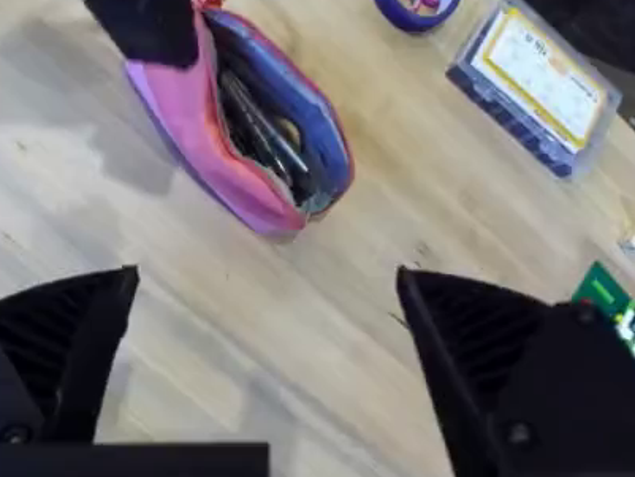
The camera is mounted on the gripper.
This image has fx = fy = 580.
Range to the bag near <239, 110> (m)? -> Maybe 0.51 m.
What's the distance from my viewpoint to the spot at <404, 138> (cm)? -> Approximately 62 cm.
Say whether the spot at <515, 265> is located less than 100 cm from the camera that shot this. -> Yes
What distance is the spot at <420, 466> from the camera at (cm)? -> Approximately 55 cm.
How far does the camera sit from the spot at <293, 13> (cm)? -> Looks like 59 cm.
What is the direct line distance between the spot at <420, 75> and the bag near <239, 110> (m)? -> Approximately 0.24 m.
